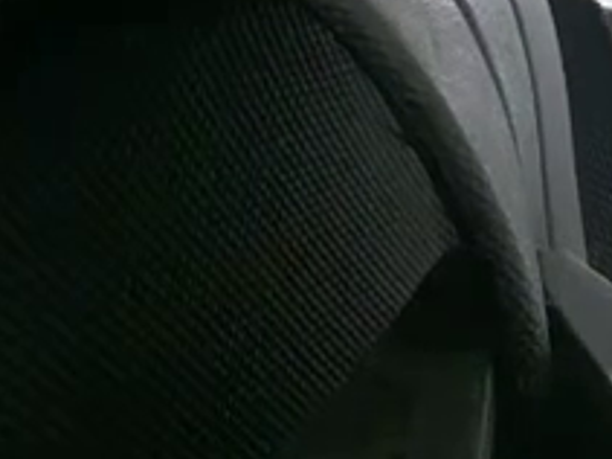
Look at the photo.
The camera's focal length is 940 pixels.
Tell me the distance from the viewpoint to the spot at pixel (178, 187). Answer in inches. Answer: 5.5 in
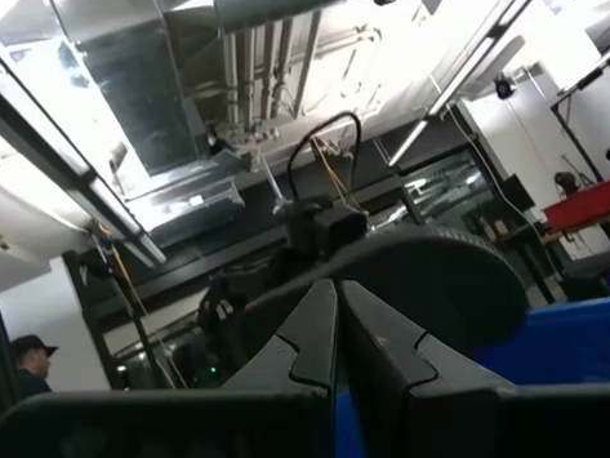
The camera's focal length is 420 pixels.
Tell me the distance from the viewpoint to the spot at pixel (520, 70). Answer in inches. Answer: 210.1 in
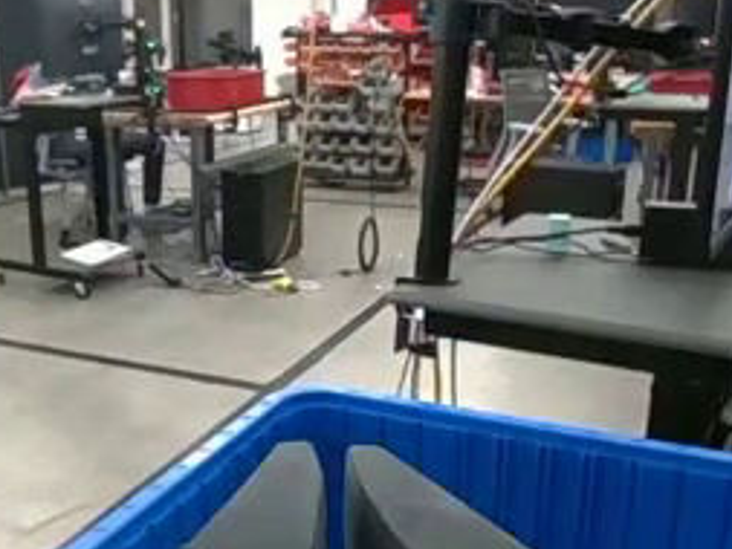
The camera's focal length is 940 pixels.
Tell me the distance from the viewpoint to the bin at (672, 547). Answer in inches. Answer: 27.5 in
